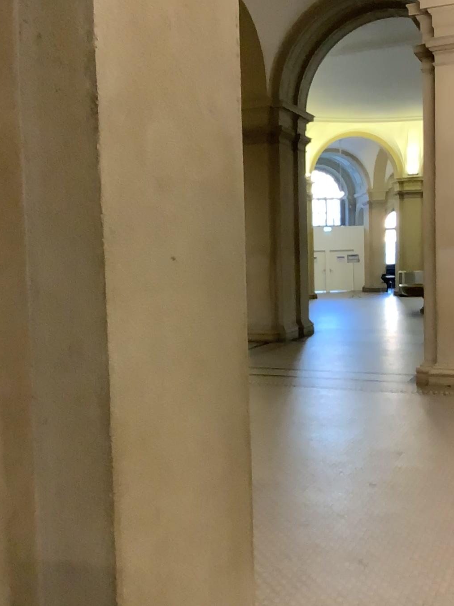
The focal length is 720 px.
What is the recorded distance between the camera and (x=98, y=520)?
1.40 meters

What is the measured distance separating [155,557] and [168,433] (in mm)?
260

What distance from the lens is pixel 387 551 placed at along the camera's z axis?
155 inches

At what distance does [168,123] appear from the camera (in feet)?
5.17

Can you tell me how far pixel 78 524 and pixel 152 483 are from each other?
0.59 ft

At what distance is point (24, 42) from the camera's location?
138 centimetres

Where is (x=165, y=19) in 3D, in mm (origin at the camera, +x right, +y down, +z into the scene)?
(-133, -616, 1567)

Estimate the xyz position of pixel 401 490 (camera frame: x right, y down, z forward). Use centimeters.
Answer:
(117, 126, 483)

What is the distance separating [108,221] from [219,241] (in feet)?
1.49

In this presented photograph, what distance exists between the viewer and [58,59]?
137 centimetres

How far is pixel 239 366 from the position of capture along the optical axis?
1.88m

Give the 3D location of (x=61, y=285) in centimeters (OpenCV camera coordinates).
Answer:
(-32, -3, 140)

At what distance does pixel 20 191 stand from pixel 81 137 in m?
0.16

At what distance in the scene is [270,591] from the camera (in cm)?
347

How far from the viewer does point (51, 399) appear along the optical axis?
1423 millimetres

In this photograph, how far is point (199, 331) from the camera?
1.70 meters
